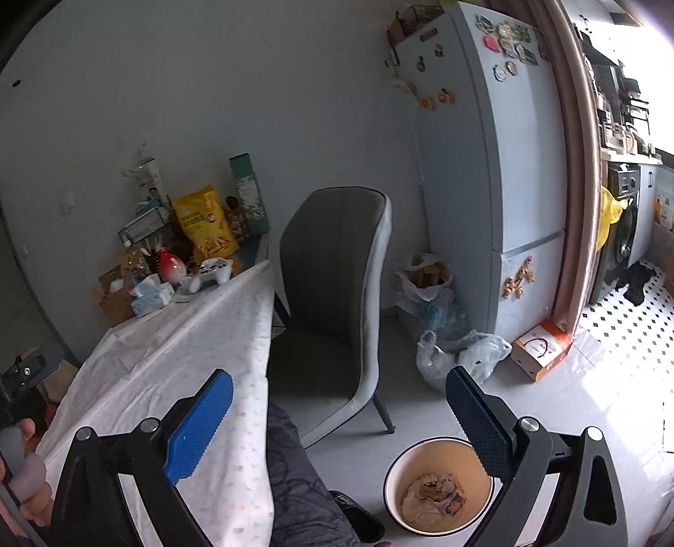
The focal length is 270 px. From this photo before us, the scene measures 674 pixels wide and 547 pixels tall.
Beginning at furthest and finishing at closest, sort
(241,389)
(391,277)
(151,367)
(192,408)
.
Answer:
(391,277)
(151,367)
(241,389)
(192,408)

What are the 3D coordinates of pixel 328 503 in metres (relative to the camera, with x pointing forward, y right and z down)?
(0.281, -0.013, 0.328)

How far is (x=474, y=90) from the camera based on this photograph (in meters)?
0.595

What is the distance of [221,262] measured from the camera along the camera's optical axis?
0.828 metres

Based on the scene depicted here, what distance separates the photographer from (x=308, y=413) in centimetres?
62.4

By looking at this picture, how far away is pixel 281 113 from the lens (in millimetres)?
978

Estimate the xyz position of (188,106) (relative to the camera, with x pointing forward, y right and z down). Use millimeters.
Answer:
(874, -641, -740)

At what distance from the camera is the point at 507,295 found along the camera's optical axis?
874mm

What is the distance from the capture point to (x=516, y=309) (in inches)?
36.33

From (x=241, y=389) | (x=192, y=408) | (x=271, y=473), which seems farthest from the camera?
(x=241, y=389)

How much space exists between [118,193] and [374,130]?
1240 millimetres

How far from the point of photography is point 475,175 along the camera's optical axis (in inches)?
30.78

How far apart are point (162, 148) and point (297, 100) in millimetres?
626

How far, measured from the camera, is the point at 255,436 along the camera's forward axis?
1.011 feet

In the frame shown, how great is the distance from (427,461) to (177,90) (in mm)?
1620

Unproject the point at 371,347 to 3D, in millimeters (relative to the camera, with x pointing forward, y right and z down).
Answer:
(584, 77, 164)

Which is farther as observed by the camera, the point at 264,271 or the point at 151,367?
the point at 264,271

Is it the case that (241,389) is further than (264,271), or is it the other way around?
(264,271)

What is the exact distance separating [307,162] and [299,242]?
467mm

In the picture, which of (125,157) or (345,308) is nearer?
(345,308)

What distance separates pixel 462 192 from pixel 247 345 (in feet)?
2.878

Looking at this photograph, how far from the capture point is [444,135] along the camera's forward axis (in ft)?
2.772

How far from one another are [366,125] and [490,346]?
1027mm
